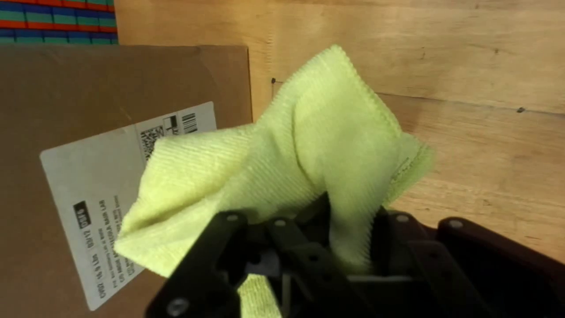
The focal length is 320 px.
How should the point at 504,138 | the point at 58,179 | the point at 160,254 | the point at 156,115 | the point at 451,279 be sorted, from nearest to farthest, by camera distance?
the point at 451,279, the point at 160,254, the point at 58,179, the point at 156,115, the point at 504,138

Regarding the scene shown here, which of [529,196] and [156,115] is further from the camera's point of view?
[529,196]

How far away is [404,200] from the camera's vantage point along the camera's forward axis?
0.341 m

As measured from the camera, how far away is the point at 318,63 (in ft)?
0.477

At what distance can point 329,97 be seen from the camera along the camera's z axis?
146mm

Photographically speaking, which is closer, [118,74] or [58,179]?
[58,179]

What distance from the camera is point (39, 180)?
16.5 cm

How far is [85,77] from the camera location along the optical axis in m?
0.182

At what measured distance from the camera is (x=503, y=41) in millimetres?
266

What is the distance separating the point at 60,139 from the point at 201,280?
13.3 cm

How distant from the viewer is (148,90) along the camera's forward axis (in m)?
0.224

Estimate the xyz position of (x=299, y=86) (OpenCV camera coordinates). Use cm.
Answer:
(0.7, -3.4, 14.8)

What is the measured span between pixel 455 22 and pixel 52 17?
0.391 m

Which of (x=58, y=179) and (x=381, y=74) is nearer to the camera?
(x=58, y=179)

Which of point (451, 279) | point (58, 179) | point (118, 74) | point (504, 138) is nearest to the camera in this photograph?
point (451, 279)

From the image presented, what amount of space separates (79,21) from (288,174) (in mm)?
355

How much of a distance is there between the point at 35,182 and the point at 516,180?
0.361 metres

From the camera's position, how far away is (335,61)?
144 millimetres

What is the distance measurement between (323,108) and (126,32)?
366 mm

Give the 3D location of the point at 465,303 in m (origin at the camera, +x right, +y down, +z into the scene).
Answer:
(0.043, 0.033, 0.076)

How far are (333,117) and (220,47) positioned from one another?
20.0cm

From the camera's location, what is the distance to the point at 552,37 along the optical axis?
253 mm

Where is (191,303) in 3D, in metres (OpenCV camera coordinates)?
(-0.024, 0.037, 0.084)
